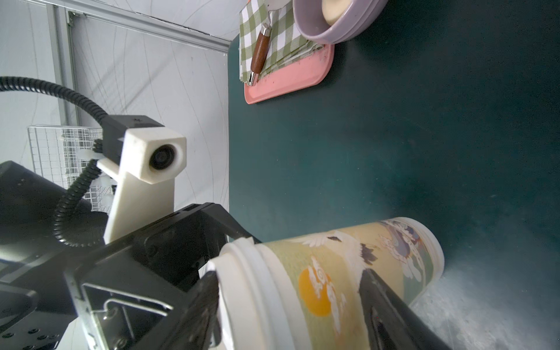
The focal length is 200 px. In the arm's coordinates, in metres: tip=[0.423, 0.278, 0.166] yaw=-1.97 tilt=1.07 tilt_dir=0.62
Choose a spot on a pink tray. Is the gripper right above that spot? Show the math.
Pink tray: pixel (290, 84)
Spot straight below the gripper: (427, 235)
Error right in the picture: about -0.200 m
Error up in the picture: about 0.200 m
Picture right, in the arm's axes = (cos(yaw), sin(yaw)) = (cos(-1.97), sin(-1.97)) = (-0.389, -0.921)
Picture up, in the arm's axes = (-sin(yaw), cos(yaw)) = (0.921, -0.389)
Move = error right * picture right + error up * picture up = -0.200 * (-0.389, -0.921) + 0.200 * (0.921, -0.389) = (0.262, 0.106) m
New position = tip + move = (0.423, 0.278) + (0.262, 0.106) = (0.685, 0.384) m
Distance to move = sqrt(0.262^2 + 0.106^2) = 0.283 m
Lined up (within 0.02 m)? 0.283 >= 0.02, so no
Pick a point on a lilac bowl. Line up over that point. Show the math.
Lilac bowl: pixel (333, 30)
Spot straight below the gripper: (427, 235)
Error right in the picture: about -0.056 m
Error up in the picture: about 0.186 m
Picture right, in the arm's axes = (cos(yaw), sin(yaw)) = (cos(-1.97), sin(-1.97)) = (-0.389, -0.921)
Picture up, in the arm's axes = (-sin(yaw), cos(yaw)) = (0.921, -0.389)
Move = error right * picture right + error up * picture up = -0.056 * (-0.389, -0.921) + 0.186 * (0.921, -0.389) = (0.193, -0.021) m
New position = tip + move = (0.423, 0.278) + (0.193, -0.021) = (0.616, 0.257) m
Distance to move = sqrt(0.193^2 + (-0.021)^2) = 0.194 m
Lined up before moving (within 0.02 m)? 0.194 >= 0.02, so no
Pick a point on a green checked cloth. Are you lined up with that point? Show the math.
Green checked cloth: pixel (281, 39)
Spot straight below the gripper: (427, 235)
Error right in the picture: about -0.219 m
Error up in the picture: about 0.283 m
Picture right, in the arm's axes = (cos(yaw), sin(yaw)) = (cos(-1.97), sin(-1.97)) = (-0.389, -0.921)
Picture up, in the arm's axes = (-sin(yaw), cos(yaw)) = (0.921, -0.389)
Move = error right * picture right + error up * picture up = -0.219 * (-0.389, -0.921) + 0.283 * (0.921, -0.389) = (0.346, 0.092) m
New position = tip + move = (0.423, 0.278) + (0.346, 0.092) = (0.769, 0.370) m
Distance to move = sqrt(0.346^2 + 0.092^2) = 0.358 m
Lined up (within 0.02 m)? 0.358 >= 0.02, so no
